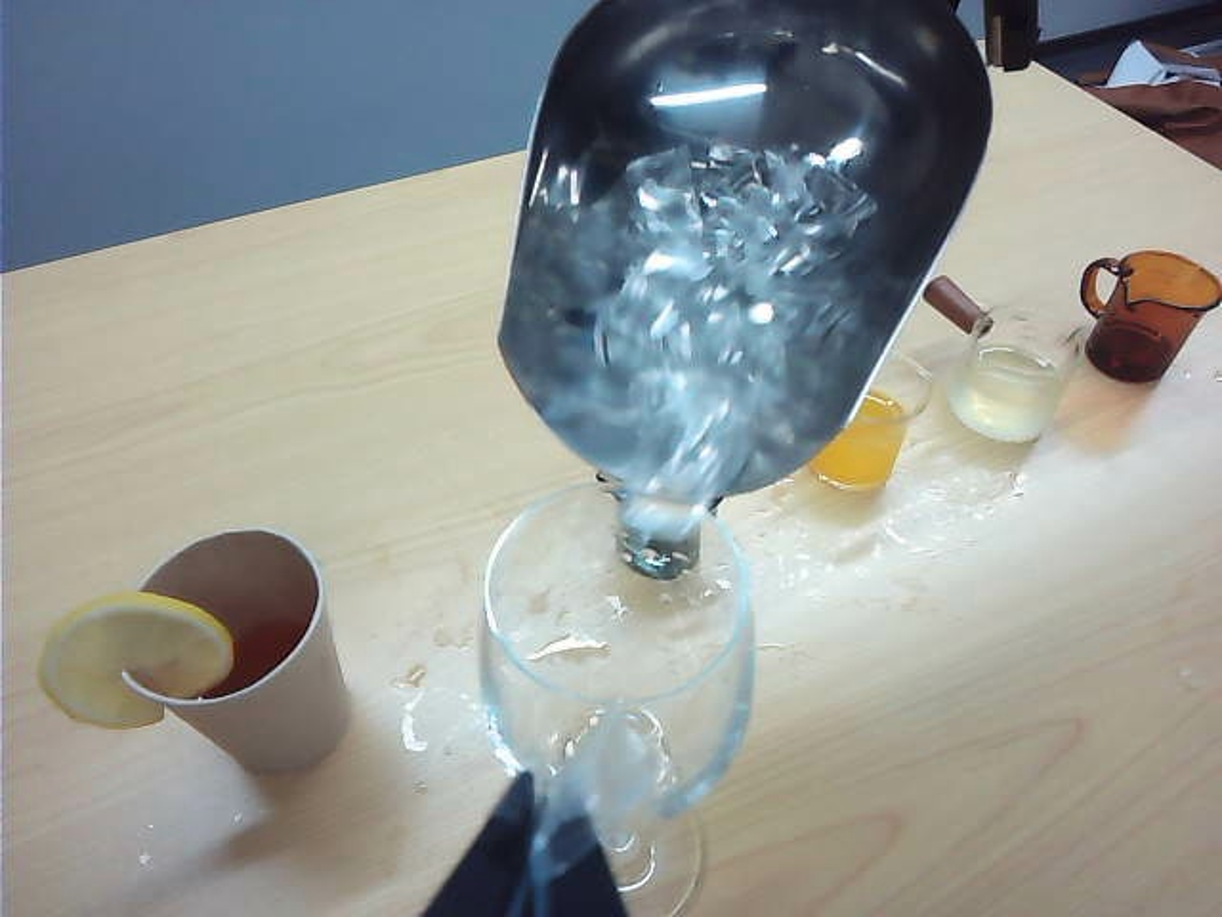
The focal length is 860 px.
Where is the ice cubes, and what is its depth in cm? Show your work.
Pixel: (695, 318)
Edges: (511, 287), (835, 341)
Span in the image = √((835 - 511)² + (341 - 287)²) = 328 px
Real span ≈ 8.4 cm
Depth = focal length × real span / span in the image = 860 × 8.4 / 328 = 22.0 cm
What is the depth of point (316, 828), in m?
0.367
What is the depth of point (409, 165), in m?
1.722
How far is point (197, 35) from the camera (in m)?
1.403
